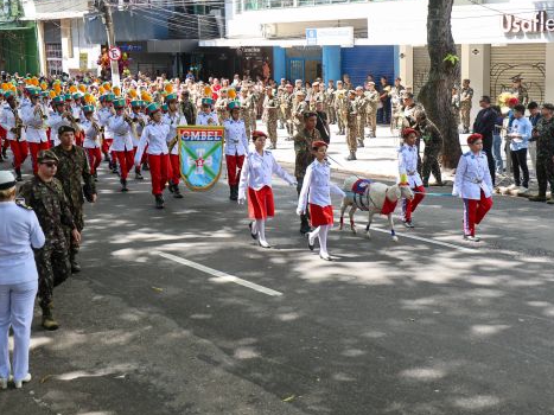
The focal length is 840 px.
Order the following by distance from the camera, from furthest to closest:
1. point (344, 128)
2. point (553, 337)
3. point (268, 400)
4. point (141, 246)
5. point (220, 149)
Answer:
point (344, 128), point (220, 149), point (141, 246), point (553, 337), point (268, 400)

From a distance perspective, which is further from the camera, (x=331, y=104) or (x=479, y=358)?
(x=331, y=104)

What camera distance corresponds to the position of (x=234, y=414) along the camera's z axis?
663cm

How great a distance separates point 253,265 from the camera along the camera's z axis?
1118 cm

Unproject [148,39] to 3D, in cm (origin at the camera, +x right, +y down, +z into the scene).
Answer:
(-643, -844, 4225)

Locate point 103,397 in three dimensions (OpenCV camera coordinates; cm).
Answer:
(-144, 158, 707)

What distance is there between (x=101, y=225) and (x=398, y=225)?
4.87m

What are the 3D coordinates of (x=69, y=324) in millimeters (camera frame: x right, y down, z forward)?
(-2190, 1232, 8980)

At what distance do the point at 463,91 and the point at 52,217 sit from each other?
1973cm

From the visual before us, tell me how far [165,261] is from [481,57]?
20.1 meters

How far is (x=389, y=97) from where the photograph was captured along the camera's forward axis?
29.6 metres

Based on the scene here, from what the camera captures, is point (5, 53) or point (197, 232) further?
point (5, 53)

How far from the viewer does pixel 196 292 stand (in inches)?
391

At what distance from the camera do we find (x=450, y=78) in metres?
18.4

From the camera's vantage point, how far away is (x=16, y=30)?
56539 mm

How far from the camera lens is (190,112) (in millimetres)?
21703

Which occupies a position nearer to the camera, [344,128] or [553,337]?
[553,337]

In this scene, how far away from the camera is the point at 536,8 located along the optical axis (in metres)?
25.2

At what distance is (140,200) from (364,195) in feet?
17.9

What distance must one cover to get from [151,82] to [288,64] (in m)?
6.09

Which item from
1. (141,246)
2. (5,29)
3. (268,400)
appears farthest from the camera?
(5,29)

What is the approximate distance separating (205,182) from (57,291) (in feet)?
19.9

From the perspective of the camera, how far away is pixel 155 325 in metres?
8.79
